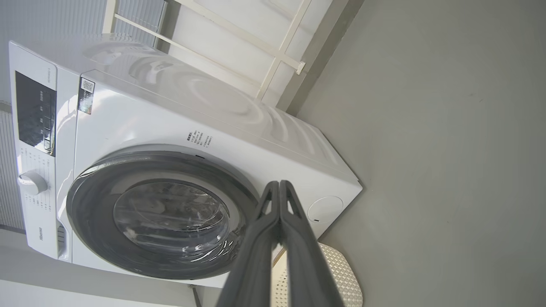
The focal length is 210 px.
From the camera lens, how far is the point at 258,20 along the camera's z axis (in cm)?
99.9

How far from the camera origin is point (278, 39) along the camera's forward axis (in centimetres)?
105.6

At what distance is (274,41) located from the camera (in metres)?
1.06

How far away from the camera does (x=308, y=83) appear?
1.08 metres
